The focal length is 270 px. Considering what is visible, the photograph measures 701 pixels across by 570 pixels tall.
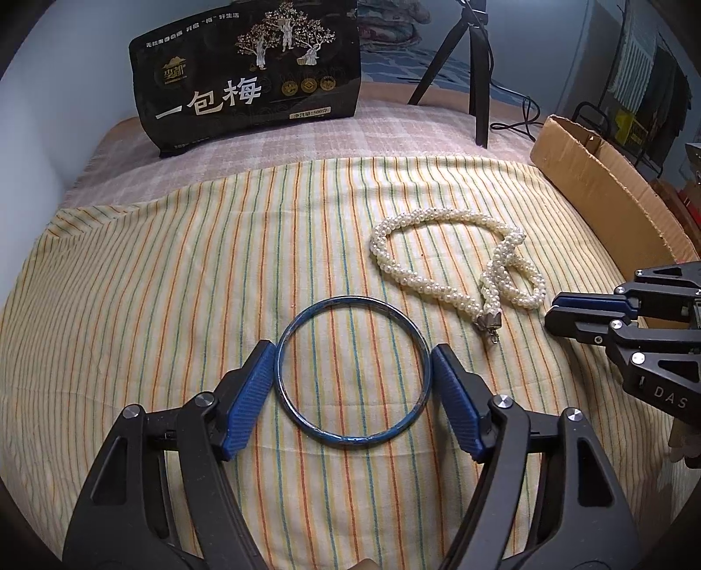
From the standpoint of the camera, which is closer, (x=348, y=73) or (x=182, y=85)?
(x=182, y=85)

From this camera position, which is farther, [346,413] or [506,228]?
[506,228]

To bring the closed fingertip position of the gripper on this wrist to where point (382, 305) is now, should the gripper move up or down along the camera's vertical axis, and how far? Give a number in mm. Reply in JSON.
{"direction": "up", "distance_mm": 21}

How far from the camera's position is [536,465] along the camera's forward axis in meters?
0.08

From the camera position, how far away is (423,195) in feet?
0.60

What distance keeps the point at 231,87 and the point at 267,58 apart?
0.149ft

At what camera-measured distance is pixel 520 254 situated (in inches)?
6.23

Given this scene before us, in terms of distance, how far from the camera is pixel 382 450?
3.69 inches

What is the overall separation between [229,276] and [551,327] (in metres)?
0.18

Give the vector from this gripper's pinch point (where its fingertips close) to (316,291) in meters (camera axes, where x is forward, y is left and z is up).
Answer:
(0.004, 0.017, 0.027)

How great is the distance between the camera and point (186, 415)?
6.4 cm

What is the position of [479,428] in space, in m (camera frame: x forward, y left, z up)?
(0.065, -0.038, -0.045)

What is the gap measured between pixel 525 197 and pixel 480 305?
133 mm

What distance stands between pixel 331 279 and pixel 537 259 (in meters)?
0.14

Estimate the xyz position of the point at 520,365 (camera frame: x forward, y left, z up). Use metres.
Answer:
(0.114, -0.087, -0.046)

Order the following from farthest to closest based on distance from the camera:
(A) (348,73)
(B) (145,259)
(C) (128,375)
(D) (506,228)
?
1. (A) (348,73)
2. (D) (506,228)
3. (B) (145,259)
4. (C) (128,375)

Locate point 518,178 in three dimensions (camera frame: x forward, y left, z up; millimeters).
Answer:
(208, -158, 93)

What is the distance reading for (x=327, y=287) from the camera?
0.448 feet

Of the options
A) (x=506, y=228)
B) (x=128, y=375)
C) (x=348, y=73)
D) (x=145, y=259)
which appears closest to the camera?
(x=128, y=375)

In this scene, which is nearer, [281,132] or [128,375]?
[128,375]

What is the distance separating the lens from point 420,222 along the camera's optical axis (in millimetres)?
168

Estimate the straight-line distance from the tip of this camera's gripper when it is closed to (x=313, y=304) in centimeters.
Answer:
2.8

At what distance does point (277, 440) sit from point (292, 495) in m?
0.03

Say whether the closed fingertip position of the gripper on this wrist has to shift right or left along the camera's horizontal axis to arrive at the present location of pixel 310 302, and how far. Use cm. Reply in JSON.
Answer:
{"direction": "left", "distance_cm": 1.9}

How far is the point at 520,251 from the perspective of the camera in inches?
6.31

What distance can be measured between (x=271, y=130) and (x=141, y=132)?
235mm

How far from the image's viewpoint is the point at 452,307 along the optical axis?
0.13 metres
